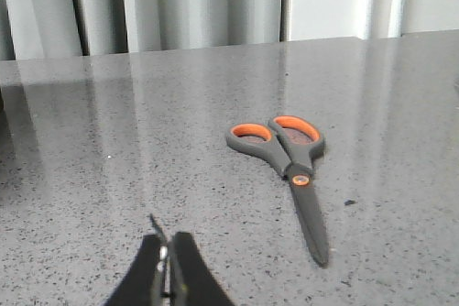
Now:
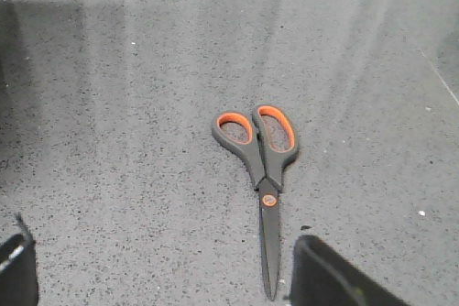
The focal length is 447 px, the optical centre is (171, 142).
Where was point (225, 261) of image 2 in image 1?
[259, 238]
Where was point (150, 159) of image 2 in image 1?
[162, 168]
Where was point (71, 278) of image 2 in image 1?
[71, 268]
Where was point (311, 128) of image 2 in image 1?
[336, 132]
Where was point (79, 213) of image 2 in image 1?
[82, 214]
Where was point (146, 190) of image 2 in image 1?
[158, 190]
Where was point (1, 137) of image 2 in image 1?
[2, 167]
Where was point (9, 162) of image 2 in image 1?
[8, 184]
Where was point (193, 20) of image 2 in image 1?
[199, 79]
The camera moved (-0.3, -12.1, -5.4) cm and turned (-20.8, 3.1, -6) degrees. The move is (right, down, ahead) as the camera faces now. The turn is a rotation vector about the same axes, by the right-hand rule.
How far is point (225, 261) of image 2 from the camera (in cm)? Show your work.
Match in image 1: (259, 238)
Lens distortion: small
Without the rotation = (259, 238) rotated by (20.8, -3.1, 6) degrees = (231, 81)
Parallax in y = 81 − 261 = -180 px
Pixels from centre = 81 − 142 = -61 px
Depth = (focal length × move down − pixels from centre × move ahead) / parallax = (447 × (-12.1) − (-61) × (-5.4)) / (-180) = (-5408.7 − 329.4) / (-180) = -5738.1 / (-180) = 31.9 cm
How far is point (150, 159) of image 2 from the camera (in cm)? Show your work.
Match in image 1: (162, 168)
Lens distortion: small
Without the rotation = (162, 168) rotated by (20.8, -3.1, 6) degrees = (143, -1)
Parallax in y = -1 − 159 = -160 px
Pixels from centre = -1 − 142 = -143 px
Depth = (focal length × move down − pixels from centre × move ahead) / parallax = (447 × (-12.1) − (-143) × (-5.4)) / (-160) = (-5408.7 − 772.2) / (-160) = -6180.9 / (-160) = 38.6 cm
